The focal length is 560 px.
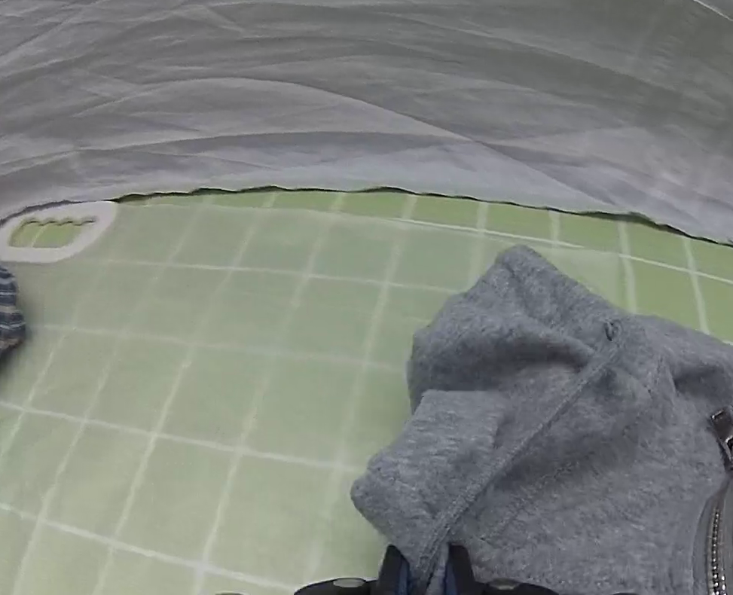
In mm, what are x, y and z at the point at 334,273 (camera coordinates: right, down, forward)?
(-15, -11, 262)

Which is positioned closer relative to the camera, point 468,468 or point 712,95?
point 468,468

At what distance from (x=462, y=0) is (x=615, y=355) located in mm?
203

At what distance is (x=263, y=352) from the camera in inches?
9.16

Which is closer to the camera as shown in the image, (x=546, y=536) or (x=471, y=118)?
(x=546, y=536)

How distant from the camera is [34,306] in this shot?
267 millimetres

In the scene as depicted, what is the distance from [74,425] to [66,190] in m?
0.182

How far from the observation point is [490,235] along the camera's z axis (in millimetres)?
277

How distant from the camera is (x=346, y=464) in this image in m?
0.195

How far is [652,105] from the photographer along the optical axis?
0.895 feet

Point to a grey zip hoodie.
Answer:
(638, 436)

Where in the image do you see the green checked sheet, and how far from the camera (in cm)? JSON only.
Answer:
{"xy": [201, 367], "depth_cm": 22.9}

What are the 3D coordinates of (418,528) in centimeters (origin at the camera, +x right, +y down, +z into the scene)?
(1.2, 5.6, 13.0)

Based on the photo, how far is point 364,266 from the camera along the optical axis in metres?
0.265

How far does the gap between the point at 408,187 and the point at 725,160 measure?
7.36 inches

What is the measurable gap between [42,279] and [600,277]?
0.293 m

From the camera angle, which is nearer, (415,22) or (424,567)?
(424,567)

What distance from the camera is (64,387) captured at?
22.8 cm

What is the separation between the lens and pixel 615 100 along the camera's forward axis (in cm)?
27.9
